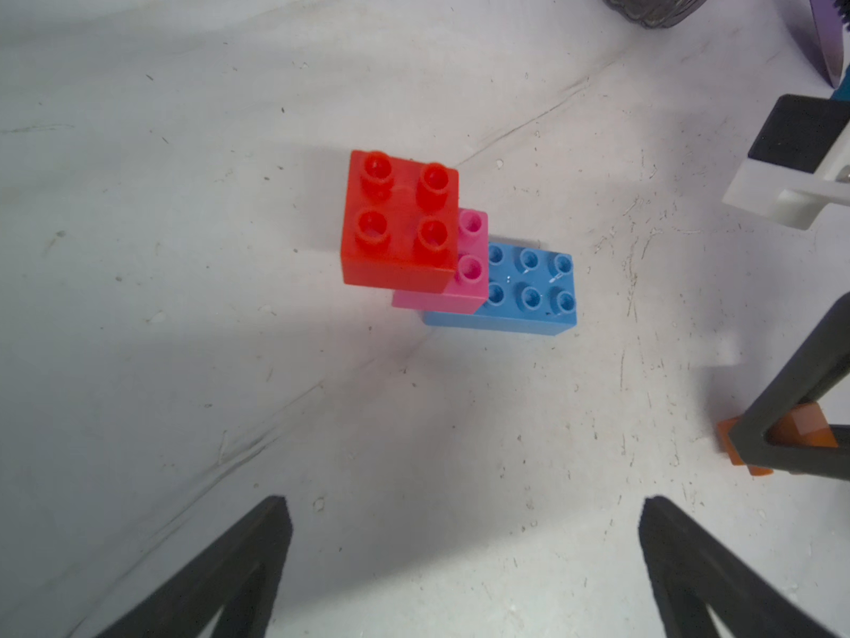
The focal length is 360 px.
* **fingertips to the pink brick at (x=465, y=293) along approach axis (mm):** 48
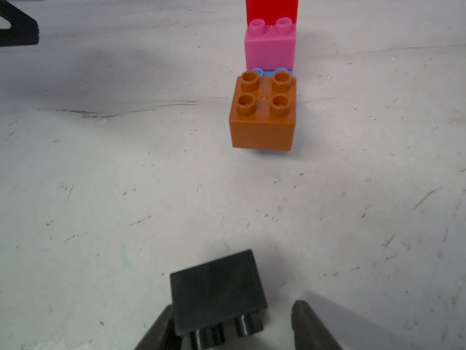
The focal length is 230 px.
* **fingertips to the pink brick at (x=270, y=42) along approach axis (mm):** 97
